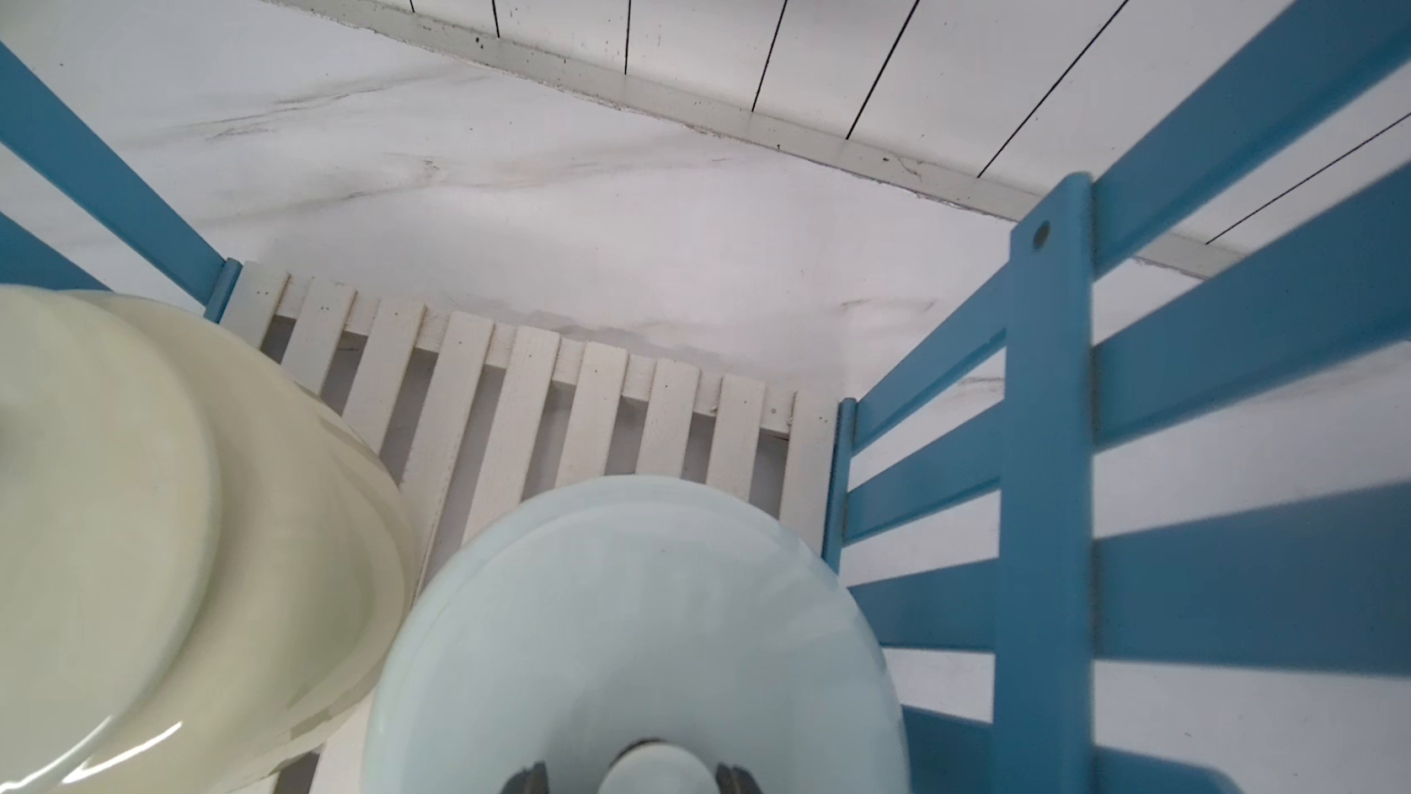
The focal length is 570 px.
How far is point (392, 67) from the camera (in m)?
0.304
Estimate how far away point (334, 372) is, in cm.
25.5
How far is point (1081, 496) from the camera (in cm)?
11.2
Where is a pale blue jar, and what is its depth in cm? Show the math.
Position in the image: (542, 630)
Opposite edges: (369, 729), (903, 729)
Span in the image = 903 - 369 = 534 px
Actual span ≈ 10.3 cm
Distance from the camera = focal length × actual span / span in the image = 570 × 10.3 / 534 = 11.0 cm
